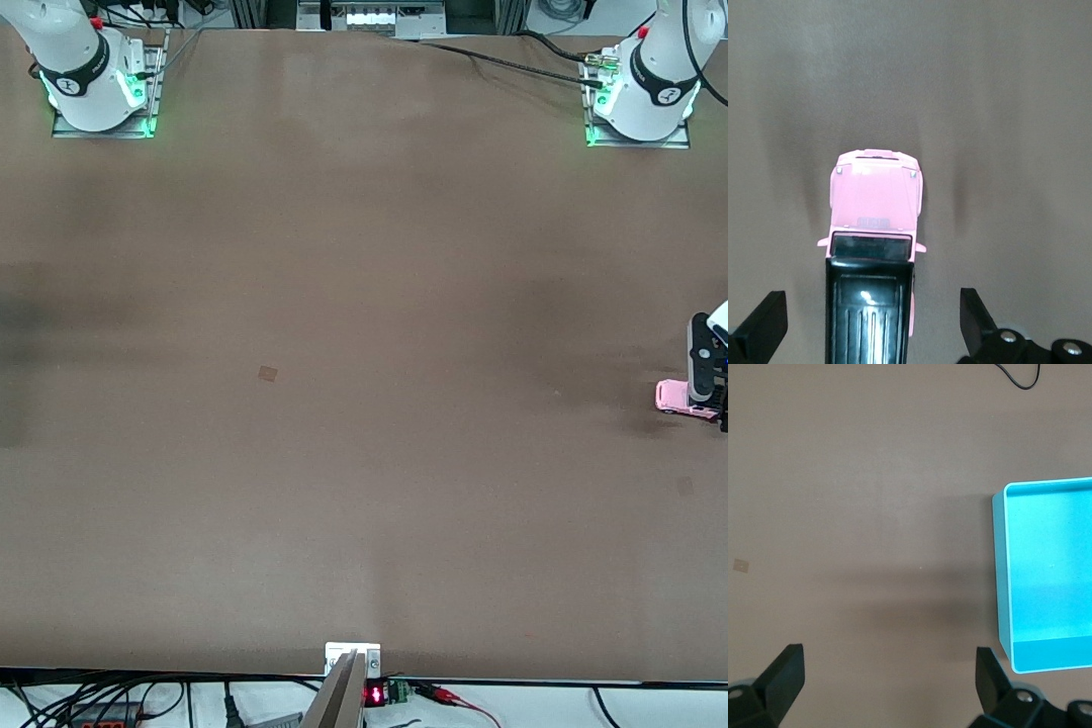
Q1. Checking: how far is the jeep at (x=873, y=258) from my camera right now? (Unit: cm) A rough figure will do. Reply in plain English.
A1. About 13cm.

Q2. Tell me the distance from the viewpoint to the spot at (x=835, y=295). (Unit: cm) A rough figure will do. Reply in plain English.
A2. 13cm or so.

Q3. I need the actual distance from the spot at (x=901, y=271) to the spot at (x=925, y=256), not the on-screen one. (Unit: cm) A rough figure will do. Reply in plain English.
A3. About 5cm.

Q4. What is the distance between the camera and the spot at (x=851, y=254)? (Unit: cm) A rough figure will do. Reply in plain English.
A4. 13cm.

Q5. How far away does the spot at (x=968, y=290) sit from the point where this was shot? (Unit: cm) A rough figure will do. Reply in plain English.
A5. 15cm.

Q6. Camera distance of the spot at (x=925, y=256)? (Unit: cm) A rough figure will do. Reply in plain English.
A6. It's 17cm away.

